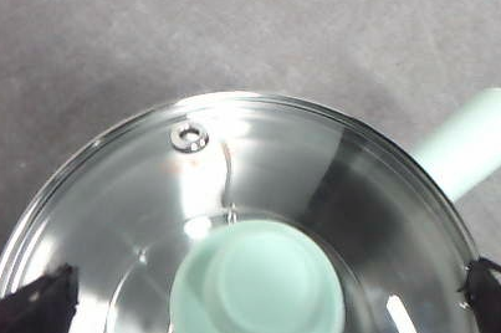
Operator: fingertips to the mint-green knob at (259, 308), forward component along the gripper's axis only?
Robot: Looking down the gripper's axis, the fingertips are behind the mint-green knob at (259, 308) by 1.1 centimetres.
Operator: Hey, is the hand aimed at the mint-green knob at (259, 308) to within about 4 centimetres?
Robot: Yes.
